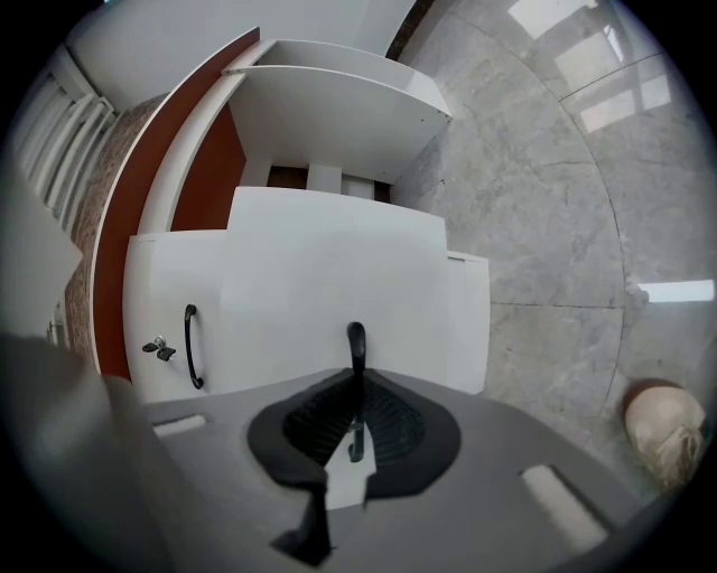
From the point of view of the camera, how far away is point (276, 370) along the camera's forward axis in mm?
97

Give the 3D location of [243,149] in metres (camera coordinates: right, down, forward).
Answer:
(-0.496, -0.584, 0.519)

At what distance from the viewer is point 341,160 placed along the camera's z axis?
2.217 feet

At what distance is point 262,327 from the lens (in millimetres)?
98

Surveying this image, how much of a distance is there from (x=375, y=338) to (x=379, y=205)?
4.06 inches

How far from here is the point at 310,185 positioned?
26.72 inches

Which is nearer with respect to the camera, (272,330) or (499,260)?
(272,330)

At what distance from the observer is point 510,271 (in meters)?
0.31

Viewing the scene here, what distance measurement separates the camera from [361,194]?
2.764 feet

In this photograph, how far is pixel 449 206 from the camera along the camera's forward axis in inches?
19.13

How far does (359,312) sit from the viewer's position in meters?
0.12

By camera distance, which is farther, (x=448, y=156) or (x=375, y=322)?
(x=448, y=156)

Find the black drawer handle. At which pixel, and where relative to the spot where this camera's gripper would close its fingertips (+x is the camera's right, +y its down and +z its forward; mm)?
(355,341), offset (4, -16, 4)

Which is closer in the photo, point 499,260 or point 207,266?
point 207,266

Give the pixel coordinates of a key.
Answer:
[159,348]

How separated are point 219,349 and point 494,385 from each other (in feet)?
1.81

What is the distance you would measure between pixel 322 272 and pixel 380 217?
0.205 feet

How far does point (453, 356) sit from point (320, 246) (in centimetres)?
34.4

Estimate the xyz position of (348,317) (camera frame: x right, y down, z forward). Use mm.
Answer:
(-8, 21, 115)
